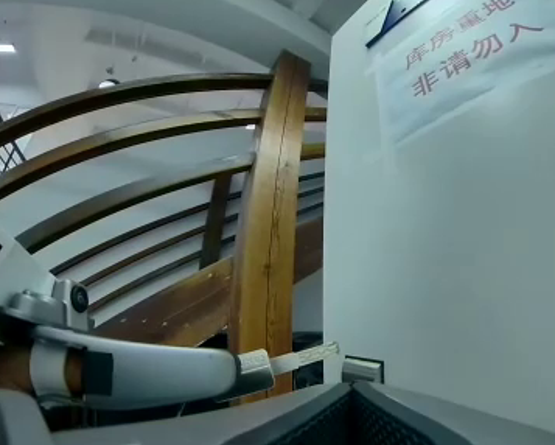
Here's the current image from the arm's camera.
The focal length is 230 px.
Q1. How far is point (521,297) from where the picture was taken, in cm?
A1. That's 10.9 cm.

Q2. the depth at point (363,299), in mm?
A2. About 281 mm from the camera.

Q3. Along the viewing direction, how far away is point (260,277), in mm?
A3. Approximately 655 mm.

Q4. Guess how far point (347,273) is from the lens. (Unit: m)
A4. It's about 0.327 m away.

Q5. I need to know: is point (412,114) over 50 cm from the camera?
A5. No

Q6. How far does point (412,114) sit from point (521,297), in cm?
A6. The distance is about 27.1 cm.

